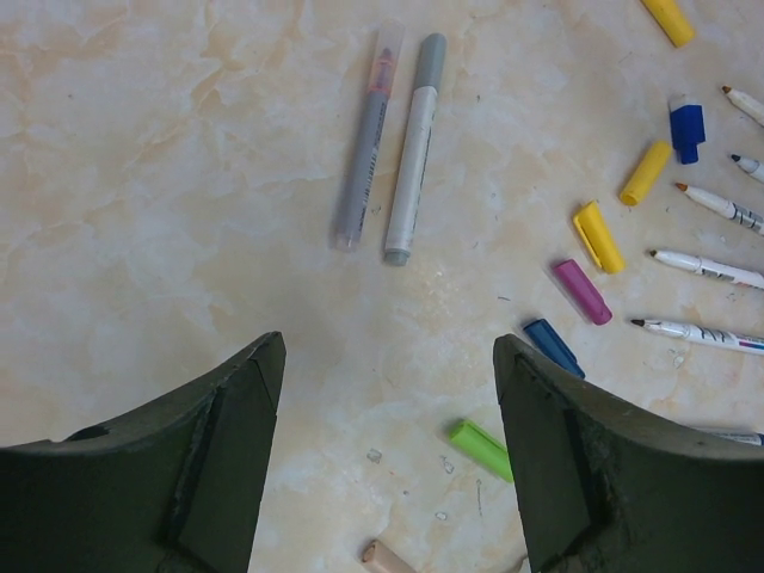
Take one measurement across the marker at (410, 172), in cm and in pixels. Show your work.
True span ≈ 12.3 cm
Edges: (394, 265), (436, 34)
Span in pixels = √((436 - 394)² + (265 - 34)²) = 235 px
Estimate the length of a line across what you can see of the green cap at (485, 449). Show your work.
True span ≈ 1.4 cm
Edges: (477, 462), (494, 439)
Span in pixels = √((494 - 477)² + (462 - 439)²) = 29 px
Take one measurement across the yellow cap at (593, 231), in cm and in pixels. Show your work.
True span ≈ 4.0 cm
Edges: (582, 207), (613, 272)
Span in pixels = √((613 - 582)² + (272 - 207)²) = 72 px
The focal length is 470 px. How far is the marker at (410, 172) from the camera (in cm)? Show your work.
Depth = focal length · true span / span in pixels = 470 · 12.3 / 235 = 24.6 cm
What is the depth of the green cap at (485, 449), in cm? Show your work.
Depth = focal length · true span / span in pixels = 470 · 1.4 / 29 = 22.7 cm
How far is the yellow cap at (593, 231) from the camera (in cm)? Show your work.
Depth = focal length · true span / span in pixels = 470 · 4.0 / 72 = 26.1 cm
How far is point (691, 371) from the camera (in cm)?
27.7
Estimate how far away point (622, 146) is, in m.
0.276
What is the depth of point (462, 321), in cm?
24.4
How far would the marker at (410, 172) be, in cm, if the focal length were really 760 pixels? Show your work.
Depth = focal length · true span / span in pixels = 760 · 12.3 / 235 = 39.8 cm
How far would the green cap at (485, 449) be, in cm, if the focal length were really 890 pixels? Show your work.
Depth = focal length · true span / span in pixels = 890 · 1.4 / 29 = 43.0 cm
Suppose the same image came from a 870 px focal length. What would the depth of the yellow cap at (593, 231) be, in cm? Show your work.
Depth = focal length · true span / span in pixels = 870 · 4.0 / 72 = 48.3 cm
